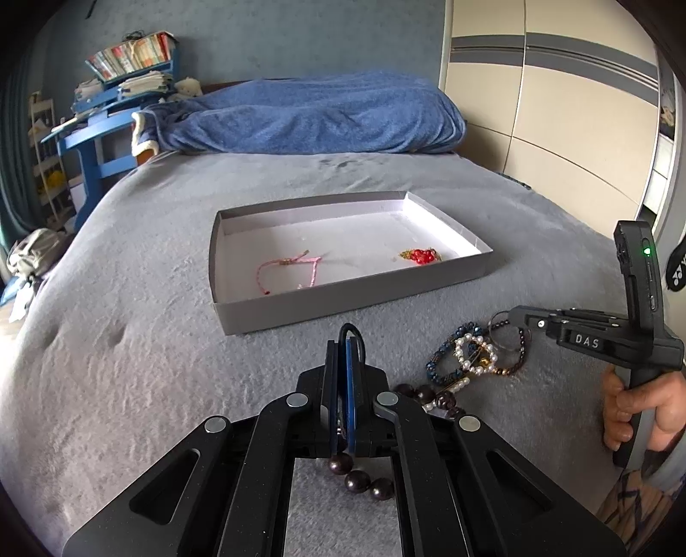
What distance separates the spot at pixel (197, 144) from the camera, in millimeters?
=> 764
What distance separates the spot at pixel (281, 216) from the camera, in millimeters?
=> 345
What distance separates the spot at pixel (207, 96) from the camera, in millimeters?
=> 917
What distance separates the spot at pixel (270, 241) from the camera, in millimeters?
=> 314
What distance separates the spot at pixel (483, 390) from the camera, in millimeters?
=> 168
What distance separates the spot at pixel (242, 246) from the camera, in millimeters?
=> 304
